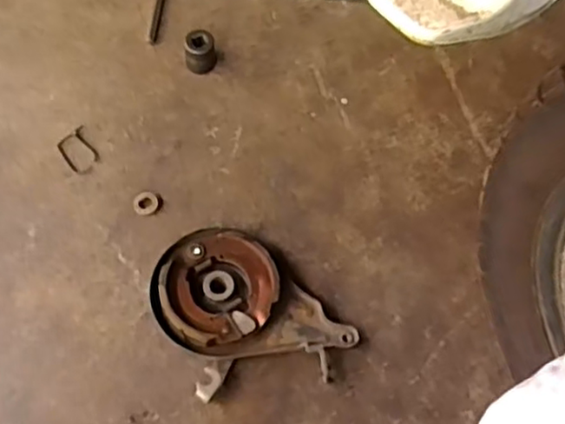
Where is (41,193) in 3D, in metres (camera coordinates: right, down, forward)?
(-0.240, -0.019, 0.643)

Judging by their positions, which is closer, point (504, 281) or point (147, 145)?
point (504, 281)

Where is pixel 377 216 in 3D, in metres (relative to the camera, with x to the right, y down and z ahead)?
(0.095, 0.005, 0.660)

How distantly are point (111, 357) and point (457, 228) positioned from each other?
1.173ft

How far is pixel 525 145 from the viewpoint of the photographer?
0.466 meters

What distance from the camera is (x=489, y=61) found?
2.494 feet

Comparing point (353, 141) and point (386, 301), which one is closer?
point (386, 301)

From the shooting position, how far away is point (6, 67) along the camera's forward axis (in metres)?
0.709

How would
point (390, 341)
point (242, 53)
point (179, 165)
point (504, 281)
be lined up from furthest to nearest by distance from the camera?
point (242, 53) > point (179, 165) > point (390, 341) > point (504, 281)

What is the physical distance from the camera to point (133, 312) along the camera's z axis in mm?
598

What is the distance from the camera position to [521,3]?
39.1 cm

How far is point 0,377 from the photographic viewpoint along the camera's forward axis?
1.850 feet

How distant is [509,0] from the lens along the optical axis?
1.264 feet

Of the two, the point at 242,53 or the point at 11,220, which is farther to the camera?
the point at 242,53

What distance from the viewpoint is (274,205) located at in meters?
0.660

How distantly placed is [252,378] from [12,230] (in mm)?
271

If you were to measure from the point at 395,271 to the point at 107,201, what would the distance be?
0.292 metres

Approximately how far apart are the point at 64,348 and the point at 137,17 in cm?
38.7

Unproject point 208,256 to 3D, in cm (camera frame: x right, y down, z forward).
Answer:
(-6.9, 4.2, 60.6)

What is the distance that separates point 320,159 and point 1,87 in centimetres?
35.1

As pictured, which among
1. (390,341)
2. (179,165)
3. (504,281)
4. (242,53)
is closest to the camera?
(504,281)

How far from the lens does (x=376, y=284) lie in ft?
2.066

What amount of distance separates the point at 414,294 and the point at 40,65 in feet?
1.536
